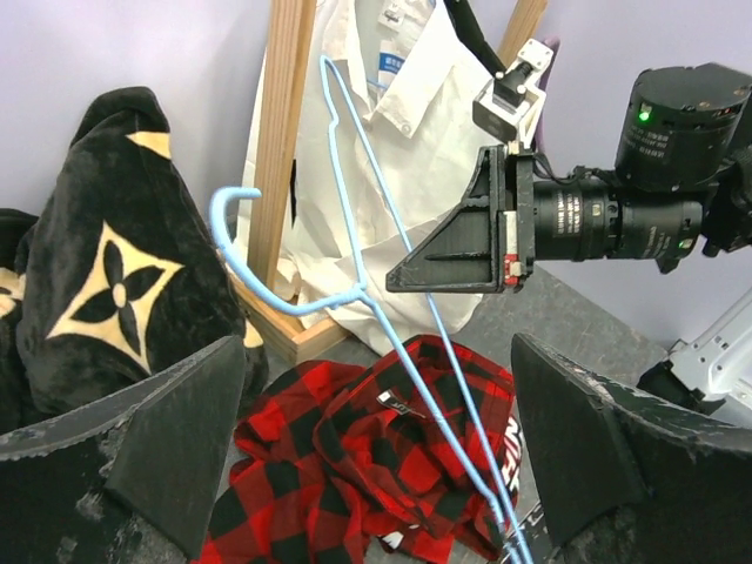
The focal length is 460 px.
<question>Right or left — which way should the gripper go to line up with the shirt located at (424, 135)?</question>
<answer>right</answer>
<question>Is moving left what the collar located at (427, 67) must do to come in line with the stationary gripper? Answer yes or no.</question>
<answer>Yes</answer>
